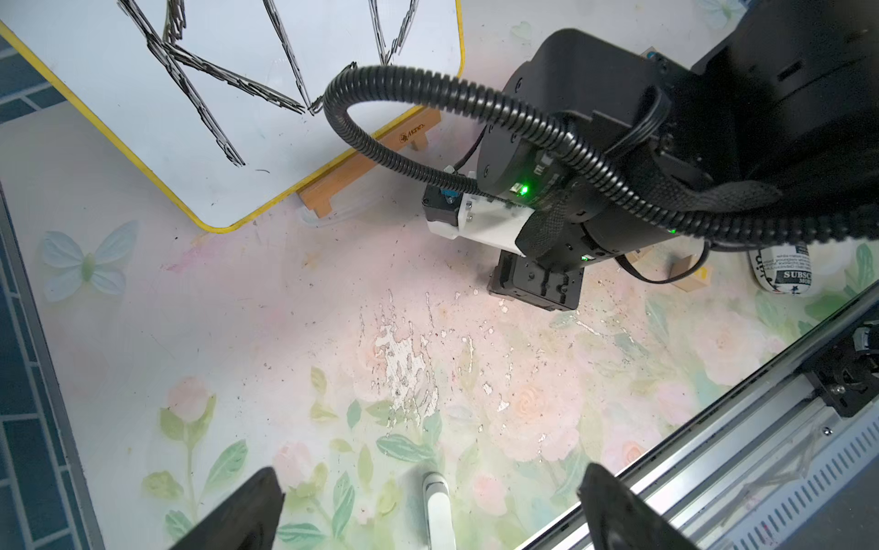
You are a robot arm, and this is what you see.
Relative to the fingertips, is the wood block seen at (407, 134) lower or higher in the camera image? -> In the camera image, the wood block seen at (407, 134) appears higher than the fingertips.
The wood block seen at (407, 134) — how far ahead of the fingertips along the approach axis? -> 33.5 cm from the fingertips.
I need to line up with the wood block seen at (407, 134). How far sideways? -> Best guess: 2.6 cm to the left.
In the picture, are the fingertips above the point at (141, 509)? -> Yes.
